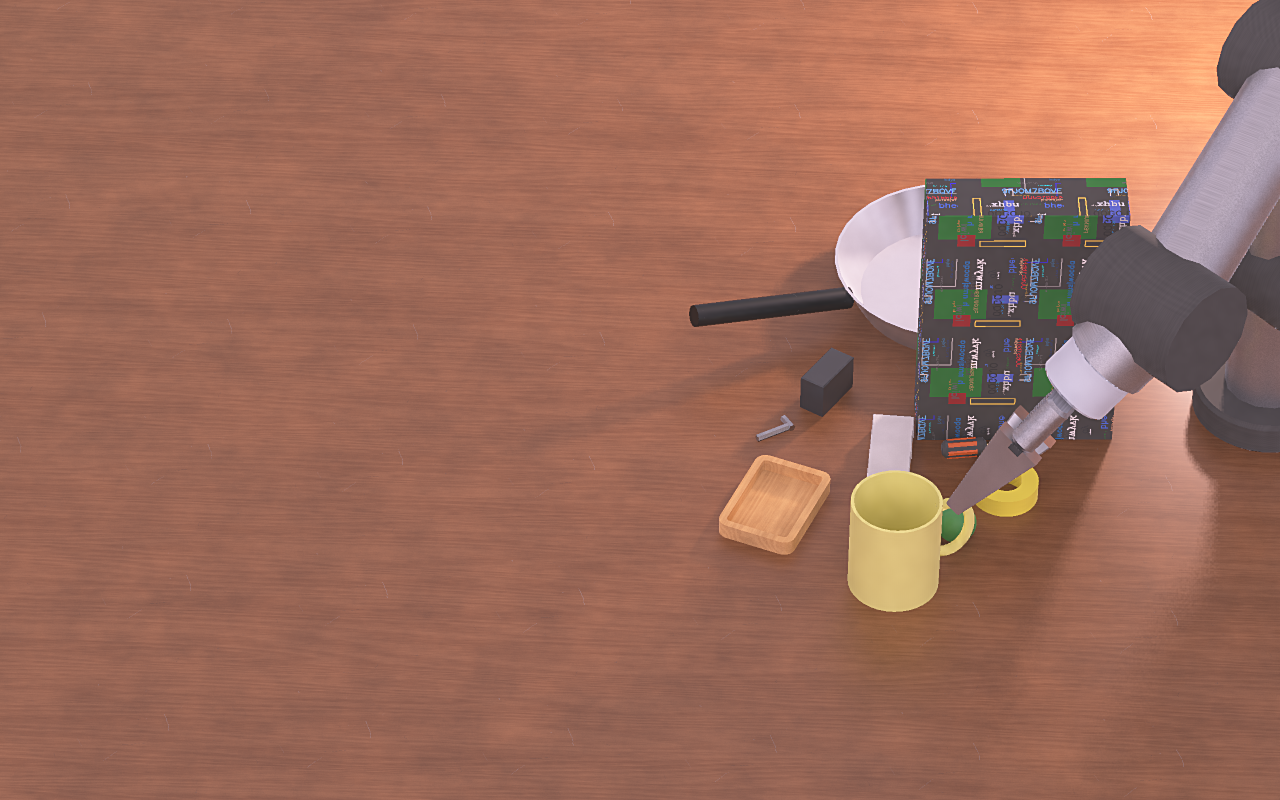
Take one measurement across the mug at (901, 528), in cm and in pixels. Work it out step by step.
Physical size ~ 12.9 cm
Edges: (858, 599), (930, 482)
Apparent size = sqrt((930 - 858)**2 + (599 - 482)**2) = 137 px
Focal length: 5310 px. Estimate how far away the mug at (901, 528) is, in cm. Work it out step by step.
Depth = focal length * physical size / apparent size = 5310 * 12.9 / 137 = 500.0 cm
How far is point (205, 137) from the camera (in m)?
5.534
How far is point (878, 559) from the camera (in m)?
4.966
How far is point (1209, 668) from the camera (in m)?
4.950
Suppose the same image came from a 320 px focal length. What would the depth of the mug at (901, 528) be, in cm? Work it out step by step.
Depth = focal length * physical size / apparent size = 320 * 12.9 / 137 = 30.1 cm
